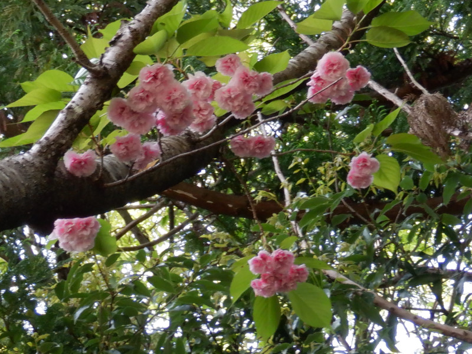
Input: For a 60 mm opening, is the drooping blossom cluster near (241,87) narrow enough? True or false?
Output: False.
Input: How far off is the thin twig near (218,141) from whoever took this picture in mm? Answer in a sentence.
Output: From the look of it, the thin twig near (218,141) is 1013 mm from the camera.
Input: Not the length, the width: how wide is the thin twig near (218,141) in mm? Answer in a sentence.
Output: The thin twig near (218,141) is roughly 5 mm across.
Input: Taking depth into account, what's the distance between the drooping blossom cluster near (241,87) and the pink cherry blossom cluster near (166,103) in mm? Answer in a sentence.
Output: Going straight from the drooping blossom cluster near (241,87) to the pink cherry blossom cluster near (166,103) covers 115 mm.
